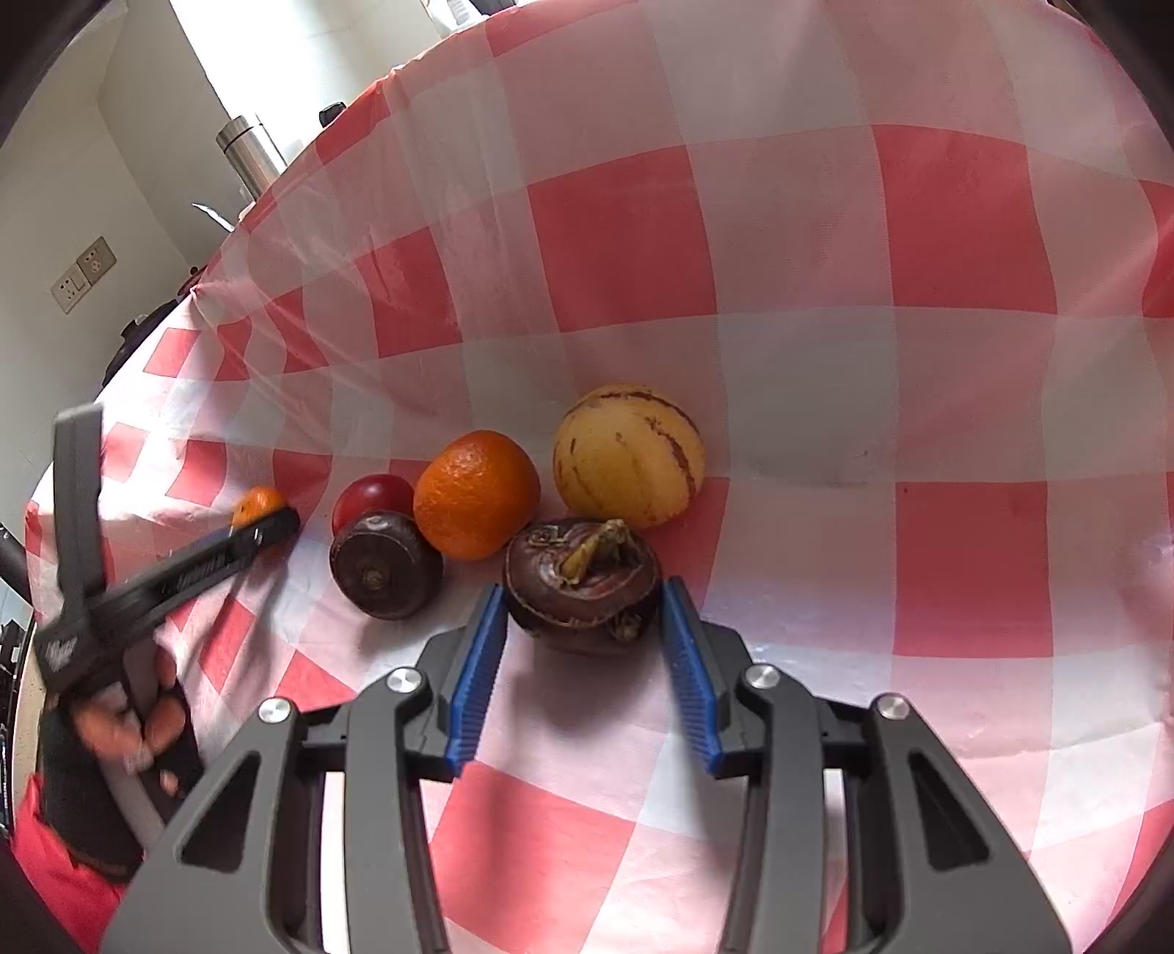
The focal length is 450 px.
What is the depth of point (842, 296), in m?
0.108
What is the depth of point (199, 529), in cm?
24.4
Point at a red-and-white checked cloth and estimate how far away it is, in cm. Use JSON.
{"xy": [882, 236], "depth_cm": 9.3}
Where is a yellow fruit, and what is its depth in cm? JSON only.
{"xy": [629, 455], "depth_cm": 12.5}
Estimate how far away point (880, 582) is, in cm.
10.7
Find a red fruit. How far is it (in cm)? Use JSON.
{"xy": [376, 492], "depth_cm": 17.0}
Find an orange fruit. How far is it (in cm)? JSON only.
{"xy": [478, 492], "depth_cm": 13.9}
